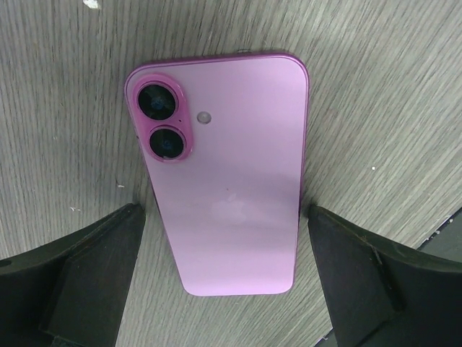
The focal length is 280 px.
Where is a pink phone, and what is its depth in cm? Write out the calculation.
Location: (224, 173)
Endpoints: (149, 177), (302, 172)
Size in pixels = √((302 − 149)² + (177 − 172)²) = 153 px
Actual size ≈ 7.0 cm
Distance from the camera = focal length × actual size ÷ size in pixels = 280 × 7.0 ÷ 153 = 12.8 cm
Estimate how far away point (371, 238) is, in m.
0.10
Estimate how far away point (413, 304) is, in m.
0.07
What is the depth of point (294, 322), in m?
0.22
